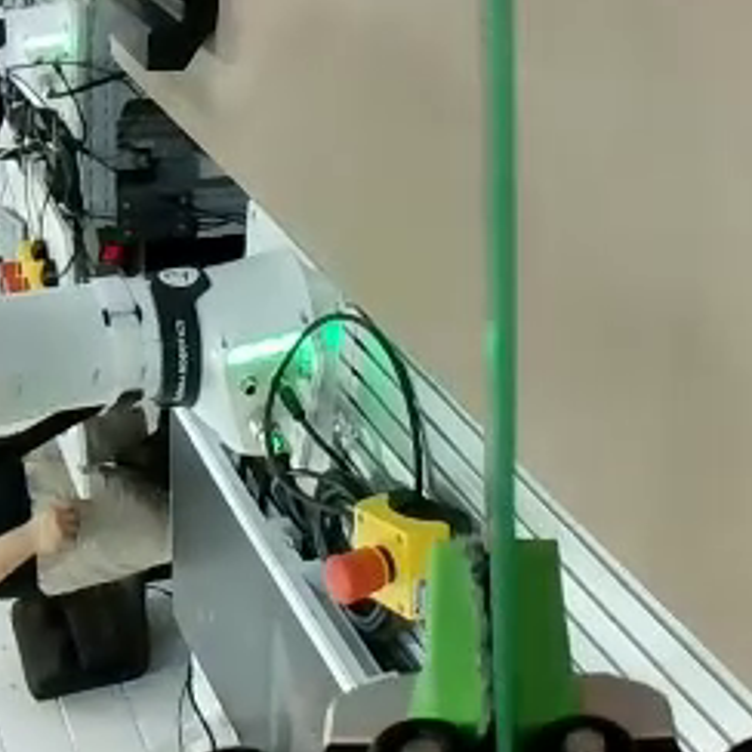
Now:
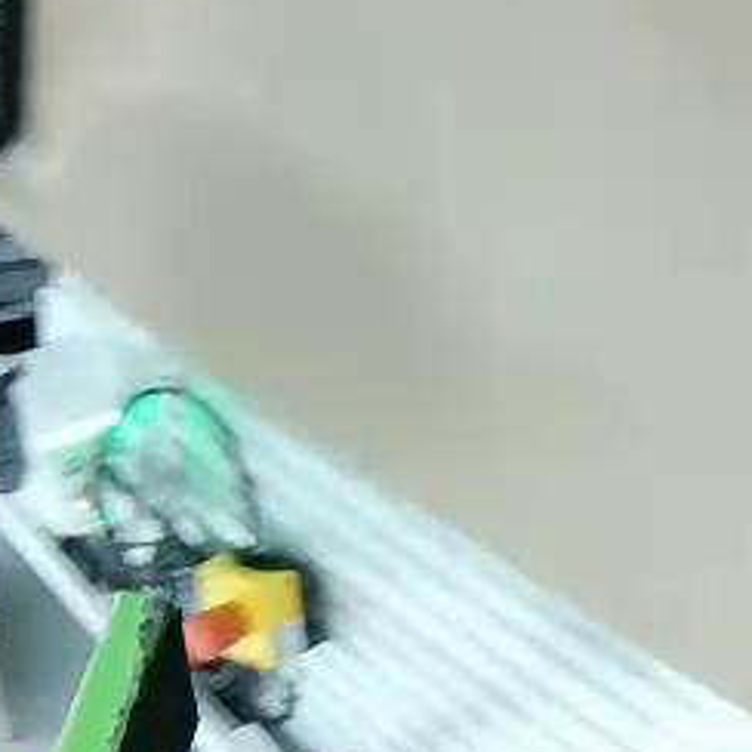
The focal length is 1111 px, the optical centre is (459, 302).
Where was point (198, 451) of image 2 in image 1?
[374, 384]
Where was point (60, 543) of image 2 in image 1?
[236, 462]
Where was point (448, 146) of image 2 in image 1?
[603, 69]
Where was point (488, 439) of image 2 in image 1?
[619, 410]
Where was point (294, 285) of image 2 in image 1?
[444, 215]
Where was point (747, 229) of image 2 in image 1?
out of view
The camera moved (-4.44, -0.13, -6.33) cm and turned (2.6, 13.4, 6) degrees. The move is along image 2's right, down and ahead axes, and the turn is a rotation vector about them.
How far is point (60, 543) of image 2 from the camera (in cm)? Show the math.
Match in image 1: (236, 462)
Lens distortion: too large to triangulate
Estimated depth ≈ 112.7 cm
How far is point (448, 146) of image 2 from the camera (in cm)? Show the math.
Match in image 1: (603, 69)
Lens distortion: small
Corrected for the turn = (603, 69) rotated by (-2.6, -13.4, -6) degrees = (320, 121)
Parallax in x = 320 - 448 = -128 px
Pixels from centre = 320 - 459 = -139 px
Depth = (focal length * move right - pixels from centre * move ahead) / parallax = (1111 * (-4.44) - (-139) * (-6.33)) / (-128) = (-4932.84 - 879.87) / (-128) = -5812.71 / (-128) = 45.4 cm
